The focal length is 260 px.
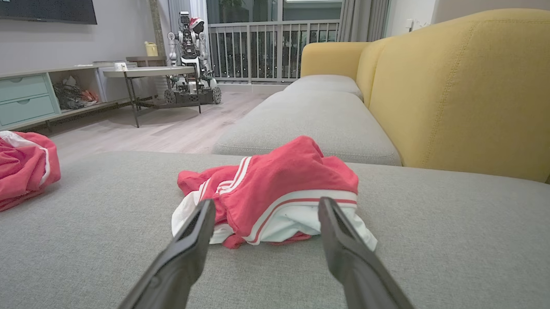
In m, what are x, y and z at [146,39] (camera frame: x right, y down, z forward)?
(-1.745, -1.560, 3.540)

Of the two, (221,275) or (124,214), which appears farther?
(124,214)

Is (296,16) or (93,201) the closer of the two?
(93,201)

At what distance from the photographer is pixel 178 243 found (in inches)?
3.20

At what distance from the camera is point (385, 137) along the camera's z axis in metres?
0.848

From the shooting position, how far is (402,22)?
256.8cm

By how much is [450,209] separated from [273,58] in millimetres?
4240

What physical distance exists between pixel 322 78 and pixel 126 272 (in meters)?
2.500

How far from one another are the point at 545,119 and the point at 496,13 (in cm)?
25.2

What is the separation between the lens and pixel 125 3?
3138 mm

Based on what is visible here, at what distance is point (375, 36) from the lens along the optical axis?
359.4 cm

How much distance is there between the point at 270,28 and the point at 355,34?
1.284 metres

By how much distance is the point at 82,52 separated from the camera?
260.1cm

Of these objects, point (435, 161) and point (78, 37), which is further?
point (78, 37)

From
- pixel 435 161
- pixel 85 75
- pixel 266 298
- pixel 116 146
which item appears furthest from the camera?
pixel 85 75

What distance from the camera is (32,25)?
211.4 cm

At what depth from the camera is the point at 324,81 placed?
226.3 cm

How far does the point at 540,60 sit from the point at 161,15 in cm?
407.4

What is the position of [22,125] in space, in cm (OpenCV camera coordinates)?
(-187.3, -22.6, 178.0)

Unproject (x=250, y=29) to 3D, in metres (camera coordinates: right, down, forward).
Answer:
(-0.389, -1.949, 4.216)

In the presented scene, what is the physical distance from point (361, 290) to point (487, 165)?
2.430ft

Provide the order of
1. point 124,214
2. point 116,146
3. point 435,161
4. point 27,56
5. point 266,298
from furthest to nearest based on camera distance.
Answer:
point 27,56 > point 116,146 > point 435,161 > point 124,214 > point 266,298

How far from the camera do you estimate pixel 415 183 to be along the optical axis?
440mm
